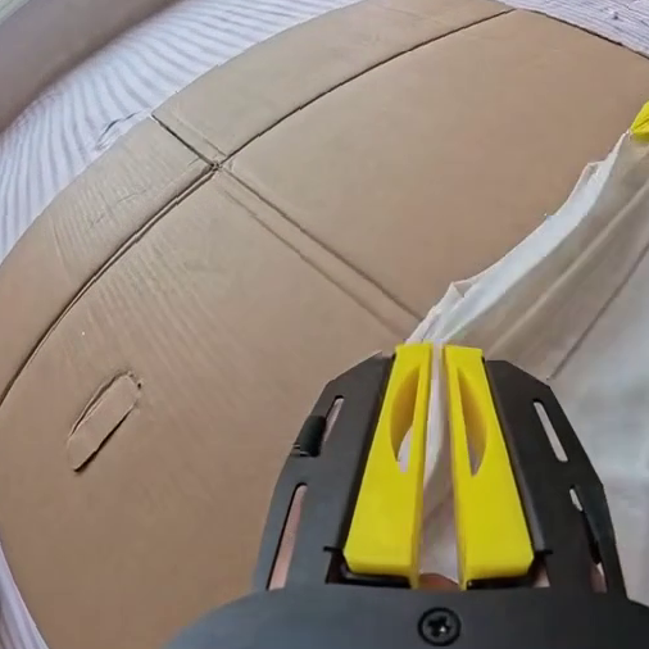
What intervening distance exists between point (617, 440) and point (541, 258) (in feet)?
0.74

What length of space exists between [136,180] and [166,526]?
0.64 m

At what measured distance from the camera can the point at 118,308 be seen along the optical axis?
21.22 inches

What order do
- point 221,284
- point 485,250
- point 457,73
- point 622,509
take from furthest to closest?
point 457,73
point 221,284
point 485,250
point 622,509

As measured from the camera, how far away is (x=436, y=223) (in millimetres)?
453

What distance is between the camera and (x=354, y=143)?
565 millimetres

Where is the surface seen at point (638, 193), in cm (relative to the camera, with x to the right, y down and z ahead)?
(44.0, -20.8, 36.8)

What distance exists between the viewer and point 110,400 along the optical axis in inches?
18.50

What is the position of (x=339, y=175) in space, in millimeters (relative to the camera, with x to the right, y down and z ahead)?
(15, -230, 537)

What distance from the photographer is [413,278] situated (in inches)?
16.77

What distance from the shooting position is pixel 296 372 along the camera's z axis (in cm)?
41.4

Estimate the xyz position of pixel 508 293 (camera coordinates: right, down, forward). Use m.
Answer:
(0.195, -0.036, 0.350)

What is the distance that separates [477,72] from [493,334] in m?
0.62

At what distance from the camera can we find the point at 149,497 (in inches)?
15.65

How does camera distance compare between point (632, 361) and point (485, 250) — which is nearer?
point (632, 361)

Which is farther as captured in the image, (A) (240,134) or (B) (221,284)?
(A) (240,134)

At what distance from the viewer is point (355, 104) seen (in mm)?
619

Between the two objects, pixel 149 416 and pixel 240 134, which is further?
pixel 240 134

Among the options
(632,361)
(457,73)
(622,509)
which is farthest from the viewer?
(457,73)

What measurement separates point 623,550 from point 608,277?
1.064ft

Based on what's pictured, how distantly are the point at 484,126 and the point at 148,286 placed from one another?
0.60m

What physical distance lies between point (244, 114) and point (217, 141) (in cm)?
8.7

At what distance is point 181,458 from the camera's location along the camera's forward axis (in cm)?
40.7
